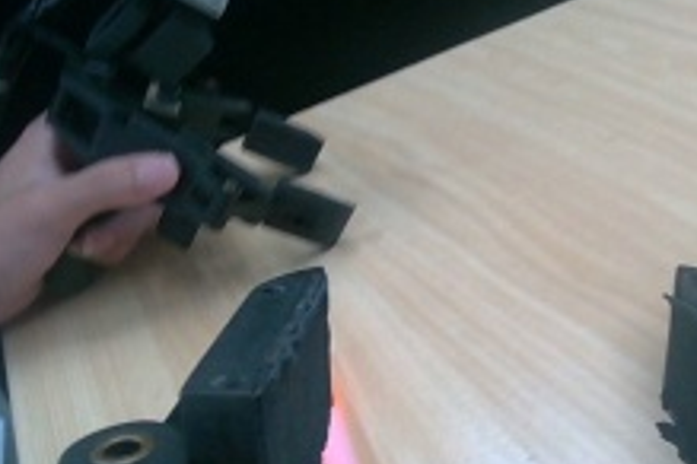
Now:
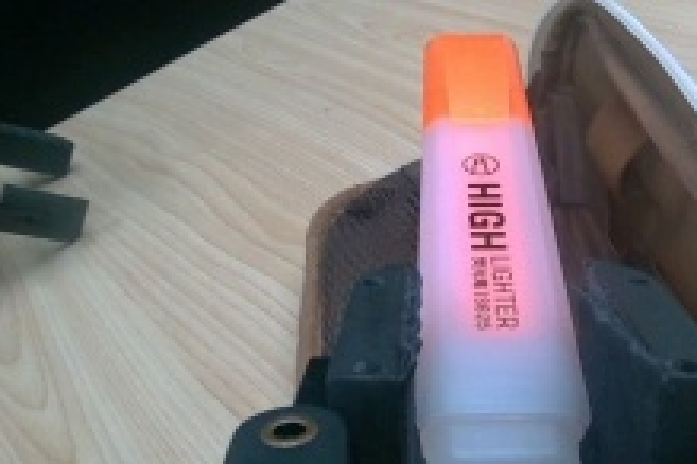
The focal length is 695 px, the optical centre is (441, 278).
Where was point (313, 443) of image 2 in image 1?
on the gripper
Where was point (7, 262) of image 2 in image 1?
[256, 260]
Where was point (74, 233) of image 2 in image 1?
[333, 239]
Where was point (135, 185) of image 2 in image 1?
[391, 195]
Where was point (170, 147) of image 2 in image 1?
[424, 158]
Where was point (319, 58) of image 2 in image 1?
[584, 82]
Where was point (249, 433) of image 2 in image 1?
on the gripper
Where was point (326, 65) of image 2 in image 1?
[594, 90]
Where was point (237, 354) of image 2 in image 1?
[564, 418]
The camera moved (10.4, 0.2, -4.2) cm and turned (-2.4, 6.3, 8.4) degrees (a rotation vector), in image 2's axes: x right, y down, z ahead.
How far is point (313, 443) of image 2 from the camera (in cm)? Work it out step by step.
In image 1: it moves with the camera, so can't triangulate
Depth ≈ 6.8 cm
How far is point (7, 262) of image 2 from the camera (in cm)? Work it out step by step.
In image 1: (256, 260)
Lens distortion: small
With the camera's turn undone = (256, 260) rotated by (2.4, -6.3, -8.4) degrees = (168, 264)
Parallax in x = 168 - 7 = 161 px
Pixels from centre = 168 - 441 = -273 px
Depth = (focal length * move right - pixels from centre * move ahead) / parallax = (695 * 10.4 - (-273) * (-4.2)) / 161 = (7228 - 1146.6) / 161 = 6081.4 / 161 = 37.8 cm
